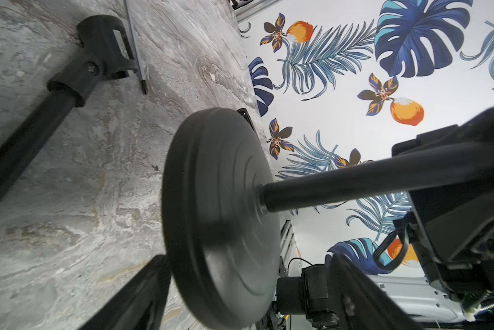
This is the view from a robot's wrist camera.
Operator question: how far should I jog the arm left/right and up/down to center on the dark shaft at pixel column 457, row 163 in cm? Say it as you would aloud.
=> ten centimetres right, four centimetres up
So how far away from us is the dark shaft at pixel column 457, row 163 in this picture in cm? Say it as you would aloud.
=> ten centimetres
